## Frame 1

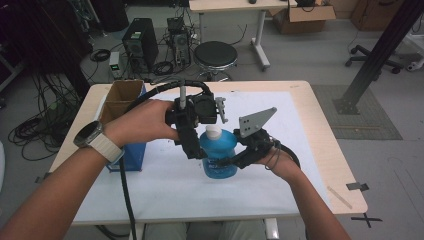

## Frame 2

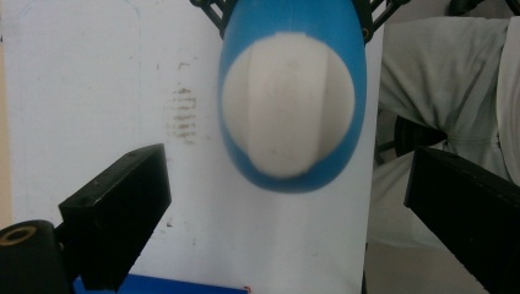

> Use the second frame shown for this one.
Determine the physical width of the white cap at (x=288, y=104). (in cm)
Roughly 3.4cm
